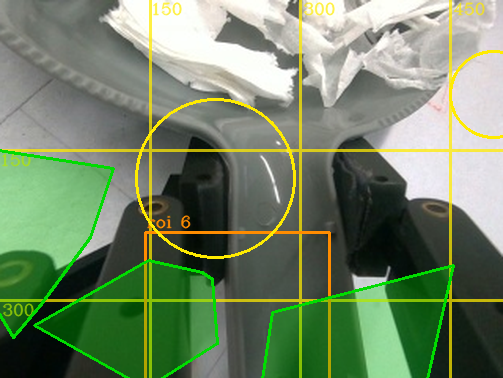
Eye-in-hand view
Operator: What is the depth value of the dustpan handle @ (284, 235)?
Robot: ~8.8 cm.
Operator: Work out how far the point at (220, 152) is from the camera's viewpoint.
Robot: ~9.2 cm.
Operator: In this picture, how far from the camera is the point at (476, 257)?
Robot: ~6.3 cm.
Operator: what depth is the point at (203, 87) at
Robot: ~10.7 cm.
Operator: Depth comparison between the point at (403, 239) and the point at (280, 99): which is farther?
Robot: The point at (280, 99).
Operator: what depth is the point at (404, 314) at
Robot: ~7.7 cm.
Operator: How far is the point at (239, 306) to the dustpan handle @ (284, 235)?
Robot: ~2.1 cm.
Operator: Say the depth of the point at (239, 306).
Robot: ~8.2 cm.
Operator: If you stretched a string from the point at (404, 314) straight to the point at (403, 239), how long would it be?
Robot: ~1.7 cm.
